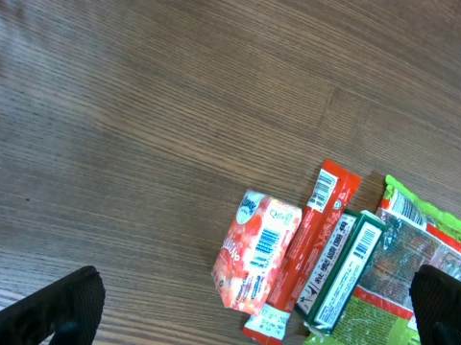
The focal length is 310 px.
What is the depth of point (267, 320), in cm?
24.5
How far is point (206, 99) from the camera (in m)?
0.229
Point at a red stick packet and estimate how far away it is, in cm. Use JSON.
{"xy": [338, 182], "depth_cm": 25.4}
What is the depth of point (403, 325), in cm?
27.2
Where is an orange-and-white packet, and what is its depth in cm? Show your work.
Pixel: (268, 218)
Endpoints: (229, 307), (276, 198)
Apparent size = √((276 - 229)² + (307 - 198)²) = 119 px
Physical size ≈ 7.2 cm
Distance from the camera = focal length × physical size / apparent size = 310 × 7.2 / 119 = 18.8 cm
